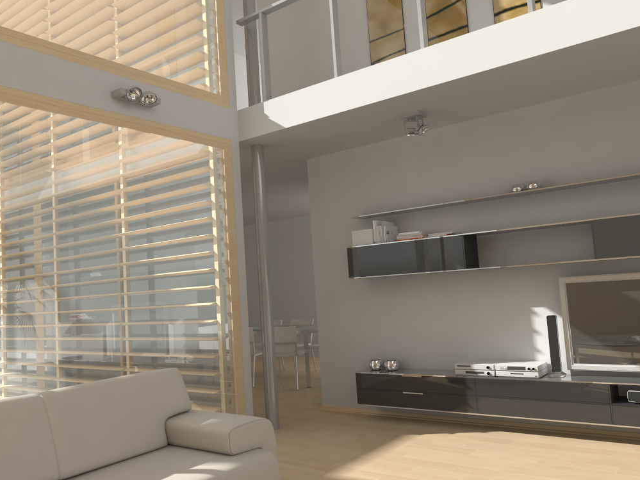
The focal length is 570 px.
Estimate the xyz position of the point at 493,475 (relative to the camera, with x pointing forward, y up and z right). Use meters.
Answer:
(3.67, -1.52, 1.12)

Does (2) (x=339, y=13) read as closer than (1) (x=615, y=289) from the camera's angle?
No

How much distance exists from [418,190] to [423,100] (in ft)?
3.70

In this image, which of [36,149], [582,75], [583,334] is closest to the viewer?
[36,149]

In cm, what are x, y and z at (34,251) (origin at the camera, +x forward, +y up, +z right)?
(371, -8, -186)

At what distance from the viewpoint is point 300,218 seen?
11.2 m

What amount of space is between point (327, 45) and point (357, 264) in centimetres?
246

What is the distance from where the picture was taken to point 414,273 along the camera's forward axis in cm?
509

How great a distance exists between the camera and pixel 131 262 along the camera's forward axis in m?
4.28

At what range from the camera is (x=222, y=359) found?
4908 millimetres

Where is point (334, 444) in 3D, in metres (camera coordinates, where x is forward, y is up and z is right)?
(4.65, -1.67, 0.12)

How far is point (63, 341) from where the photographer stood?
380 cm

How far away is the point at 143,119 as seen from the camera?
4496mm

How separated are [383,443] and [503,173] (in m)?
2.49

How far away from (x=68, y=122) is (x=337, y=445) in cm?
320

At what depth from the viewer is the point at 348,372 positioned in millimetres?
5849

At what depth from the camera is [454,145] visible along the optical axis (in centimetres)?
522

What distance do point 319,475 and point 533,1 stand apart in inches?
139

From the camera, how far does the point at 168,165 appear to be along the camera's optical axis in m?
4.65

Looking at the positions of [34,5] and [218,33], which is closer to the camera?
[34,5]

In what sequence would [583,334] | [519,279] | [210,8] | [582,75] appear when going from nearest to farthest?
[582,75]
[583,334]
[519,279]
[210,8]

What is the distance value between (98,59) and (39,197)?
1.18 m

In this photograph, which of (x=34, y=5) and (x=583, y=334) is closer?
(x=34, y=5)
